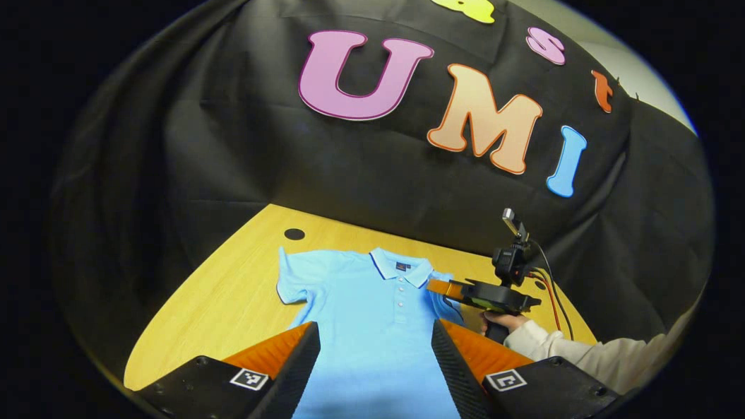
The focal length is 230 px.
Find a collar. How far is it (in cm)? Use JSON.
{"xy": [384, 257], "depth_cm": 53.1}
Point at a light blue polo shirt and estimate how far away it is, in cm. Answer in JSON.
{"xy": [356, 402], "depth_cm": 21.8}
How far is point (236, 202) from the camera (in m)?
0.58
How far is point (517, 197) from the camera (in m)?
0.58
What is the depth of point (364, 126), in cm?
49.6
